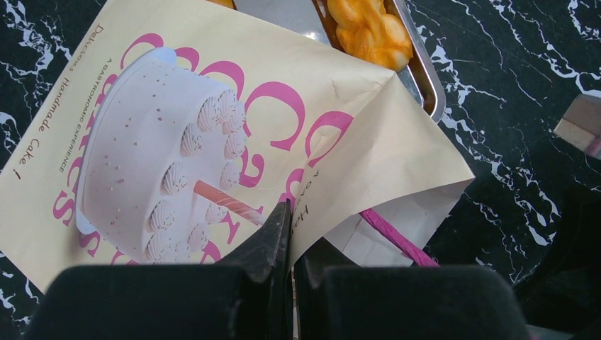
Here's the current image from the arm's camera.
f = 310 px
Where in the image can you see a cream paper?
(213, 128)
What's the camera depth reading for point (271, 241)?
Looks like 9.8 centimeters.
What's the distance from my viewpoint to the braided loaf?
It's 30.6 centimeters away.
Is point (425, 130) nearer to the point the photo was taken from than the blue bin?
I can't answer that: there isn't a blue bin in the photo.
